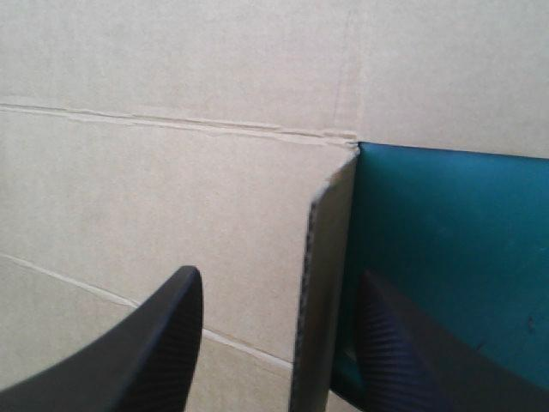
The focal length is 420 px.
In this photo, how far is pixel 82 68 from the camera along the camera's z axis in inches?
9.69

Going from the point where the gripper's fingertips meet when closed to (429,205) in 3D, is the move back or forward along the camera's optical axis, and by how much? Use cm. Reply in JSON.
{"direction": "forward", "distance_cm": 3.0}

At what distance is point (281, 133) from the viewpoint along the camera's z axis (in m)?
0.182

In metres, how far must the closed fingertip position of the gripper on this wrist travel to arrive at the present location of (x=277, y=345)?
0.084

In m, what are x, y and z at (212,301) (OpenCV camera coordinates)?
(-0.031, 0.058, 0.214)

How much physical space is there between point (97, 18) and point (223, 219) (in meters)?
0.134

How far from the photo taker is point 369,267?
16.7cm

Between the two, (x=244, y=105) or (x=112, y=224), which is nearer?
(x=244, y=105)

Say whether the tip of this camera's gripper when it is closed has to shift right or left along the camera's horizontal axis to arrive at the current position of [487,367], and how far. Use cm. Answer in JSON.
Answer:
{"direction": "right", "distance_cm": 3.6}

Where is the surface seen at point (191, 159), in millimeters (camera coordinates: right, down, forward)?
(-41, -13, 211)

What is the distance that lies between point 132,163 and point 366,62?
0.139 metres

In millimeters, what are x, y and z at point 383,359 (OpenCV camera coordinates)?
(24, 39, 95)

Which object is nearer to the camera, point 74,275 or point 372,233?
point 372,233

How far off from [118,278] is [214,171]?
100 millimetres

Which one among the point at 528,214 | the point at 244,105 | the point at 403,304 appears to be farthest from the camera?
the point at 244,105

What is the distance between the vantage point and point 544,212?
0.134 meters

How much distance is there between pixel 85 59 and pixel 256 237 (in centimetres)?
14.6

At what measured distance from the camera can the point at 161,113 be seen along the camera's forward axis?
218 millimetres

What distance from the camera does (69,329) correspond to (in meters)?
0.284

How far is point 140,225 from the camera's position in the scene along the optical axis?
236 millimetres

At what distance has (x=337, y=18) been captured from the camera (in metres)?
0.163

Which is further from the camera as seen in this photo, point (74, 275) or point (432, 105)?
point (74, 275)

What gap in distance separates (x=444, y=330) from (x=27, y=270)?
30.3 centimetres

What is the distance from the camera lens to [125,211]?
24.1cm

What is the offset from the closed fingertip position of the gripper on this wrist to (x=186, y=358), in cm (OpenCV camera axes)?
(-2.3, 1.0, -1.8)

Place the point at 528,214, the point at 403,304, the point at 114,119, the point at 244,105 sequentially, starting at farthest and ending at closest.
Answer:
1. the point at 114,119
2. the point at 244,105
3. the point at 528,214
4. the point at 403,304

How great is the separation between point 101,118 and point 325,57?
0.141 meters
